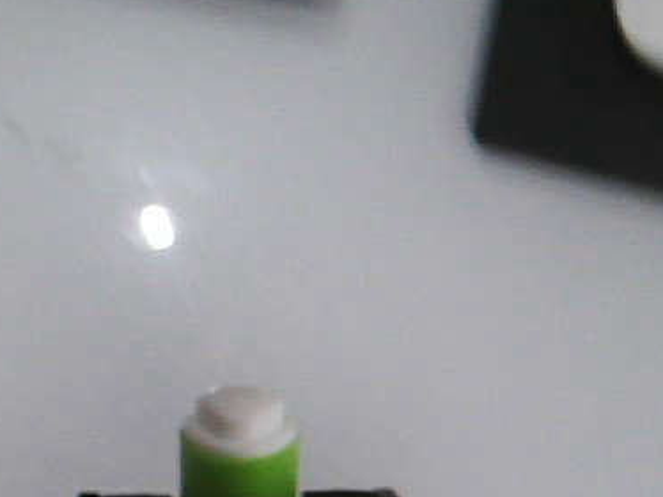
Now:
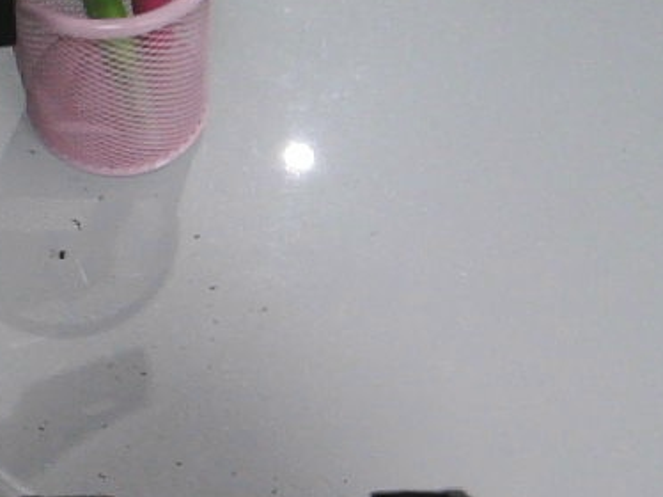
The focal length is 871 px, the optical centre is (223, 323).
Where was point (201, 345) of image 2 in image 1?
out of view
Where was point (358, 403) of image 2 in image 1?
out of view
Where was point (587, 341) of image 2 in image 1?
out of view
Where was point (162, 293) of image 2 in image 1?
out of view
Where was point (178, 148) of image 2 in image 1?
out of view
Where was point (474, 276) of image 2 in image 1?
out of view
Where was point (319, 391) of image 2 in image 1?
out of view
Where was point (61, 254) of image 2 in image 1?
out of view
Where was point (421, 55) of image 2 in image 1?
out of view
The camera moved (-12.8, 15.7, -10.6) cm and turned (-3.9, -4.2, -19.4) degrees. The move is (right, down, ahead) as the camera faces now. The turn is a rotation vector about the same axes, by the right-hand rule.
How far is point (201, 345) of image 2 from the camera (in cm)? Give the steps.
Match in image 1: out of view, so can't triangulate
Depth by eye ≈ 35.7 cm
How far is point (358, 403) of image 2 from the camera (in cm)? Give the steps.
Match in image 1: out of view, so can't triangulate
Depth by eye ≈ 35.1 cm
